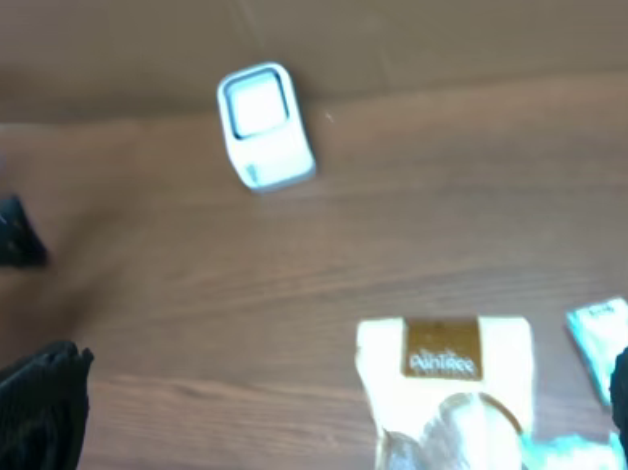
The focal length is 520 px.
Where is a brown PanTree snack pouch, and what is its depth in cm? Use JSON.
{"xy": [448, 367], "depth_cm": 43.9}
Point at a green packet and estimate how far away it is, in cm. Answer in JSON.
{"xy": [604, 325], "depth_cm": 42.9}
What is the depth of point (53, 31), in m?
0.673
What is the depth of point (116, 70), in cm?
71.8
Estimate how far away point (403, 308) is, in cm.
51.0
